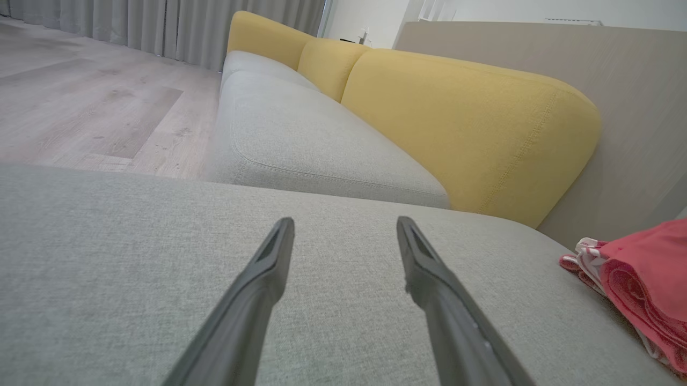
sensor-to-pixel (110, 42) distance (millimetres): 2490
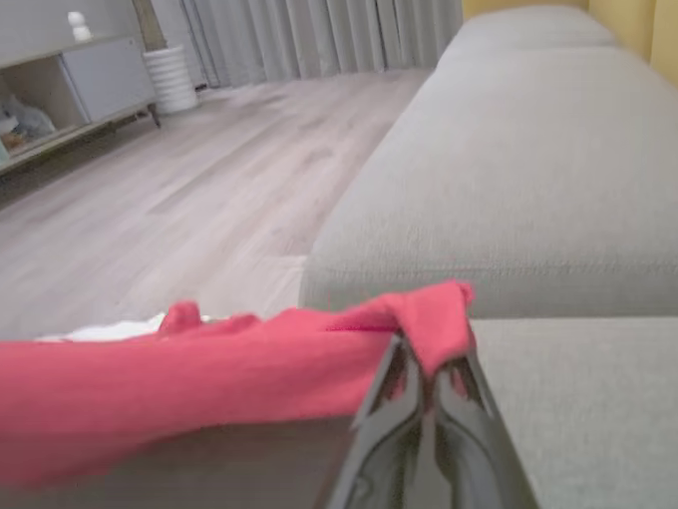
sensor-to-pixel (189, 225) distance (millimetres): 1641
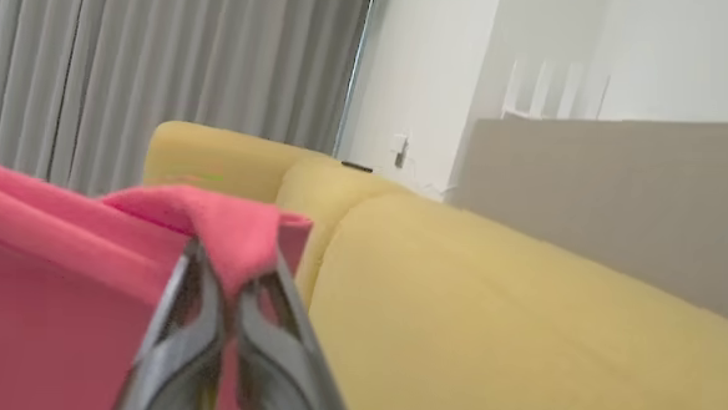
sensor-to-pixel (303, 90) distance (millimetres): 3470
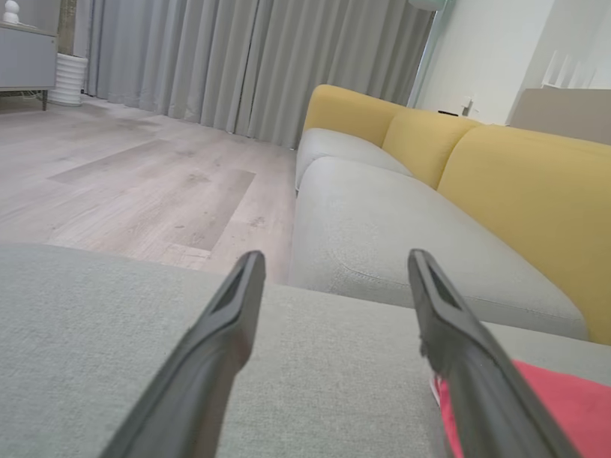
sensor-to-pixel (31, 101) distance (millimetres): 2651
